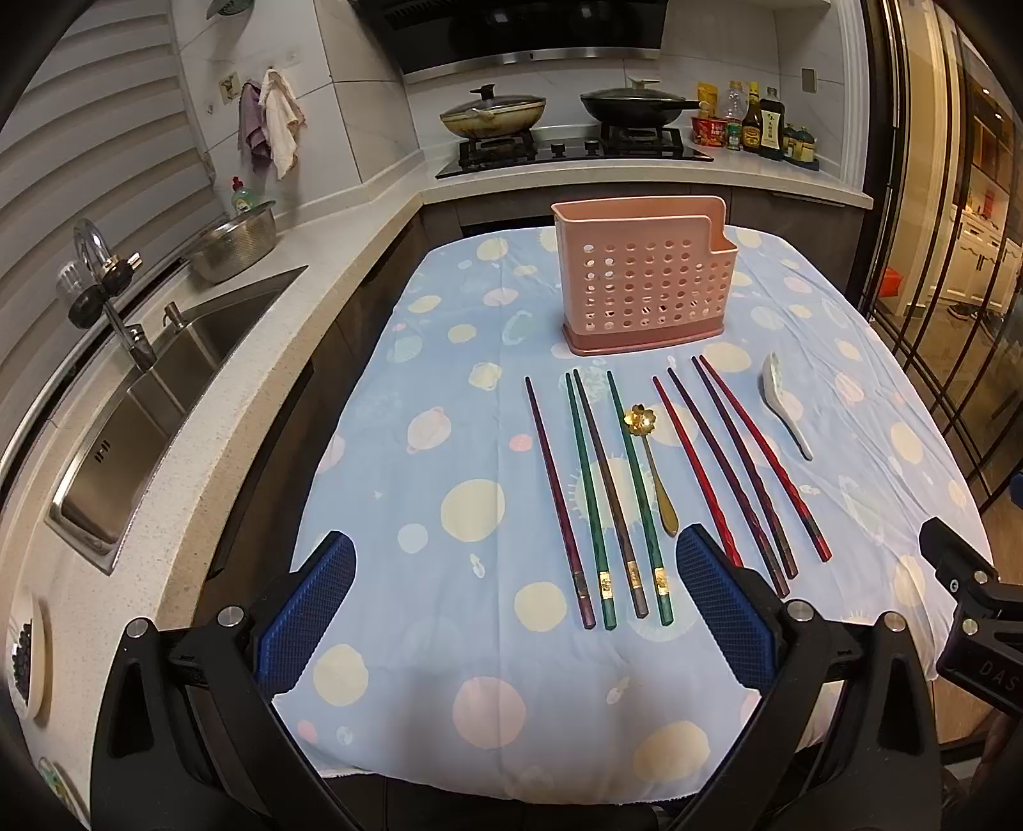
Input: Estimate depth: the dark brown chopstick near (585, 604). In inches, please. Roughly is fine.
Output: 9 in
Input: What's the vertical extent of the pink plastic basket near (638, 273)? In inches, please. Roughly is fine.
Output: 6 in
